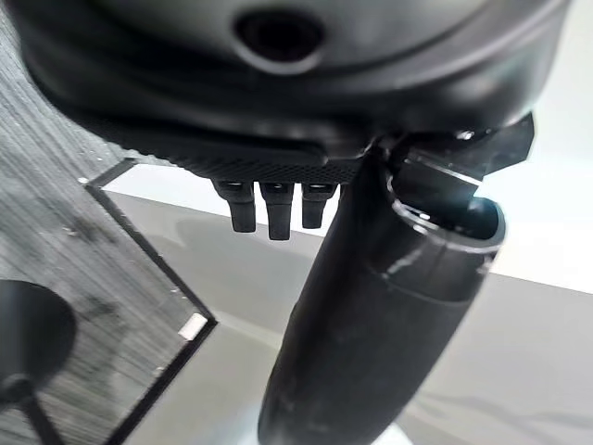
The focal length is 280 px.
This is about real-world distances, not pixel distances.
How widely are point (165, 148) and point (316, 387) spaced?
2.71 inches

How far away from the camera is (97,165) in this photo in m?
0.701

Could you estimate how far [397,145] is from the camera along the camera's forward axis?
0.206 ft

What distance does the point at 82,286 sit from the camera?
0.723 metres

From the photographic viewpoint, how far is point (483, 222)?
0.199 feet

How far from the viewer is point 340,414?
73 mm

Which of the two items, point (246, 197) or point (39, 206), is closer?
point (246, 197)

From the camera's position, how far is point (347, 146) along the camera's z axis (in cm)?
6.2

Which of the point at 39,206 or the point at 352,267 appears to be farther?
the point at 39,206

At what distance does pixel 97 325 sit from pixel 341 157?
944 mm

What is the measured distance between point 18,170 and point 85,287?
31.1 centimetres

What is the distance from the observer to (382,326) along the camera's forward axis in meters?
0.062

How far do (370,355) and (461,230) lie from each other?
0.035 meters

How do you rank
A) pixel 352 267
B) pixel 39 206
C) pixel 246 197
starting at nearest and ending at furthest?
pixel 352 267
pixel 246 197
pixel 39 206

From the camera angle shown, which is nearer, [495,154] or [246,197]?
[495,154]

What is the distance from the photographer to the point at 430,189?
0.060 metres

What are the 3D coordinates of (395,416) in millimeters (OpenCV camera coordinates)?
(23, 50, 76)

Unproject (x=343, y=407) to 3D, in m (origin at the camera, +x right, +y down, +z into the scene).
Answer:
(0.009, 0.044, 0.072)

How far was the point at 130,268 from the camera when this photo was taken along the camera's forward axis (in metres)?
0.796

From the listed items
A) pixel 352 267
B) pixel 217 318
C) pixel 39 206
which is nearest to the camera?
pixel 352 267

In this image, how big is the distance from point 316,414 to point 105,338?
3.066ft

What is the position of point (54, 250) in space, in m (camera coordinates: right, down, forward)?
(-0.604, 0.042, 0.664)
